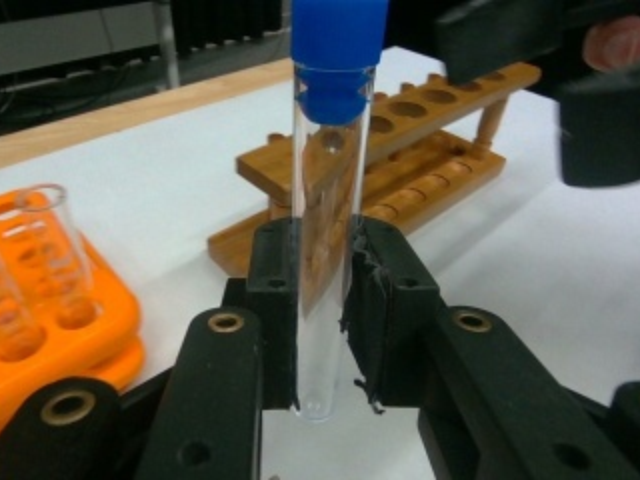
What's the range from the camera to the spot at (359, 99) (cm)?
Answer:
6.5 centimetres
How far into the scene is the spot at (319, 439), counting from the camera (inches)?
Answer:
7.4 inches
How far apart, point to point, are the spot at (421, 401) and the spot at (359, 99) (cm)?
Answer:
5.7 centimetres
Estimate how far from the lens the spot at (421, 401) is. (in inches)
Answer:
3.3 inches
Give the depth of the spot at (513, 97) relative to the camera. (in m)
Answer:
0.497 metres
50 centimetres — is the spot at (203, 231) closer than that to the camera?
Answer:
yep
